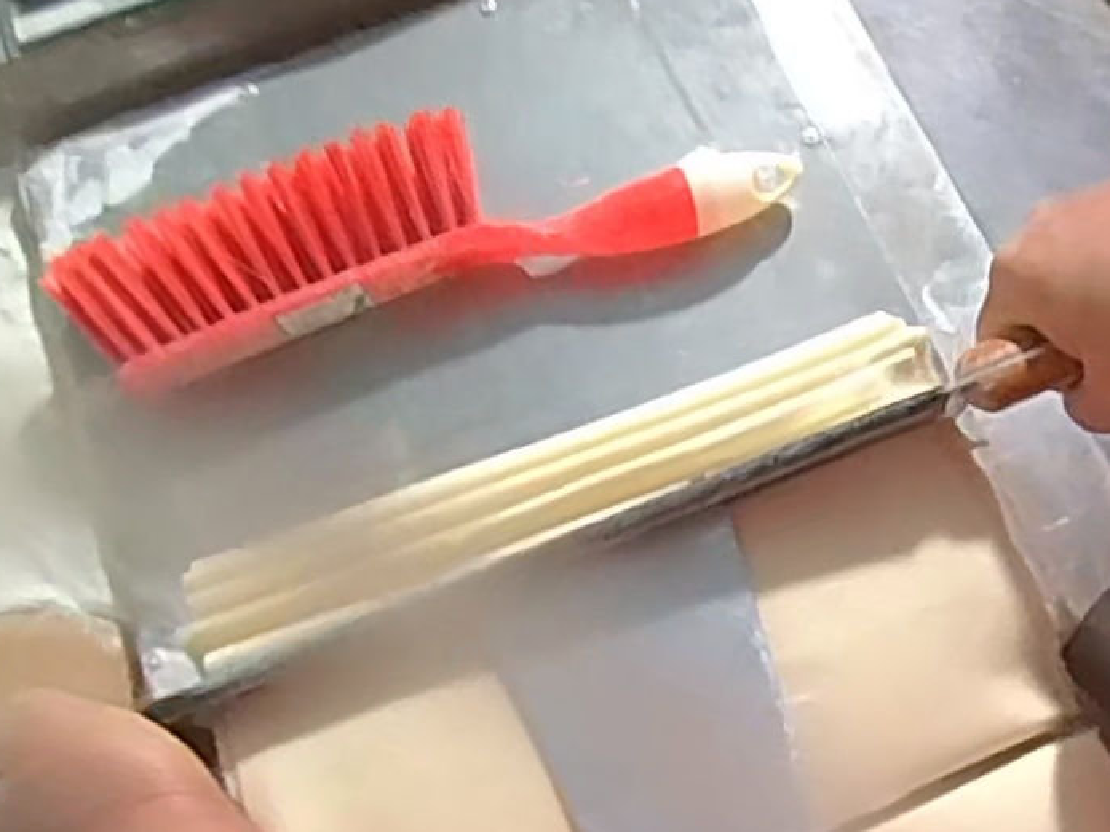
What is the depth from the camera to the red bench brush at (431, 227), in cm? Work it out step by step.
Opposite edges: (101, 351), (794, 156)
Actual size across the line of sight: about 30.5 cm
Apparent size = sqrt((794 - 101)^2 + (351 - 156)^2) = 720 px
Focal length: about 1160 px
Depth = focal length * actual size / apparent size = 1160 * 30.5 / 720 = 49.1 cm
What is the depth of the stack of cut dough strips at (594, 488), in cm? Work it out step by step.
Opposite edges: (185, 627), (934, 353)
Actual size across the line of sight: about 26.1 cm
Apparent size = sqrt((934 - 185)^2 + (627 - 353)^2) = 798 px
Depth = focal length * actual size / apparent size = 1160 * 26.1 / 798 = 37.9 cm
